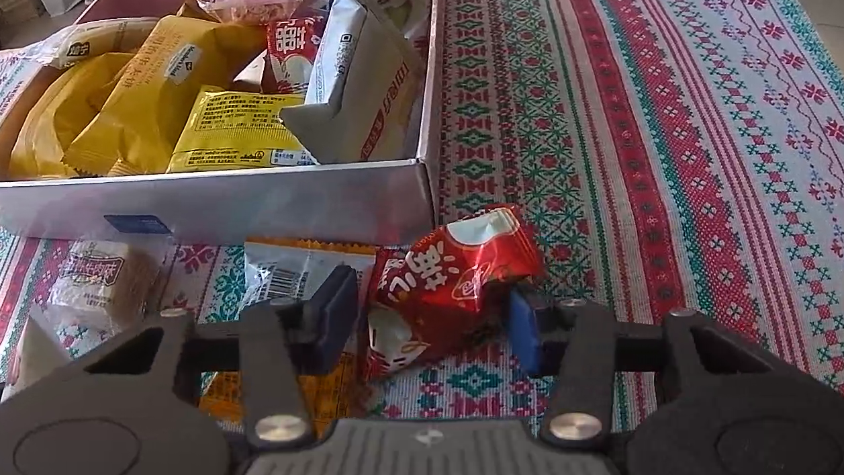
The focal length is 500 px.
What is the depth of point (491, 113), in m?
0.230
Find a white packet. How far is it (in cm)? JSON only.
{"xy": [365, 71], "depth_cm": 18.2}
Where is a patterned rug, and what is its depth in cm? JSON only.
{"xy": [671, 123], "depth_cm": 21.2}
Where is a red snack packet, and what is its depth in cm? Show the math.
Position in the image: (436, 295)
Edges: (368, 320), (539, 254)
Apparent span = √((539 − 368)² + (320 − 254)²) = 183 px
True span ≈ 5.0 cm
Depth = focal length × true span / apparent span = 500 × 5.0 / 183 = 13.7 cm
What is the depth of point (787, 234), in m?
0.165
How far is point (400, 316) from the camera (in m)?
0.130
